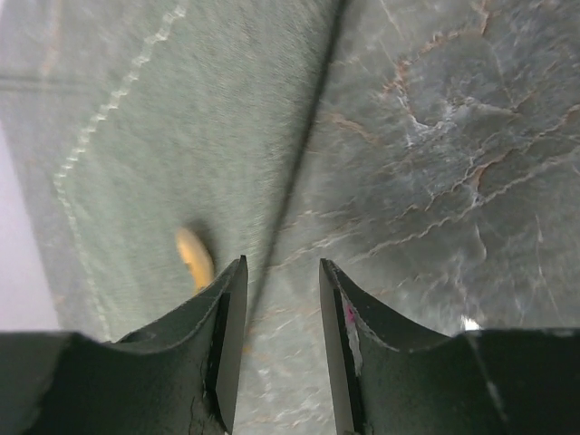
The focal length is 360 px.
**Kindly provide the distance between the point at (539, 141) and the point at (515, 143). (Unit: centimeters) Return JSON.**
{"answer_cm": 0.7}

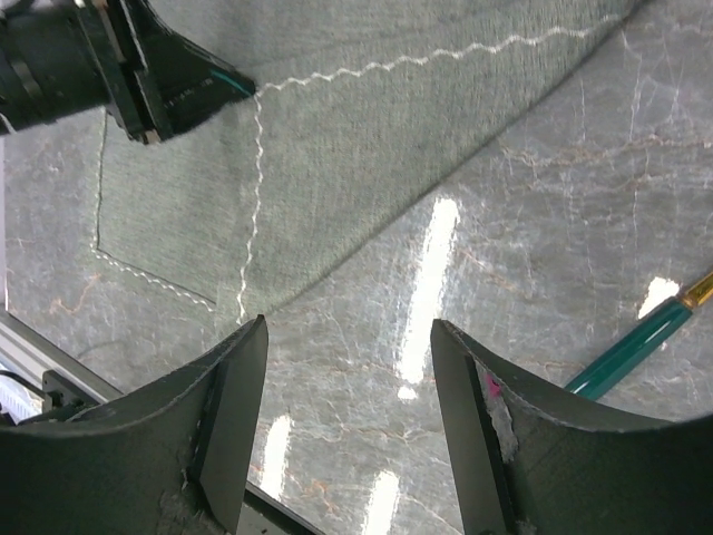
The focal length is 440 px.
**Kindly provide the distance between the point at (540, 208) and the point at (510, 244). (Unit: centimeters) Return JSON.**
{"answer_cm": 2.6}

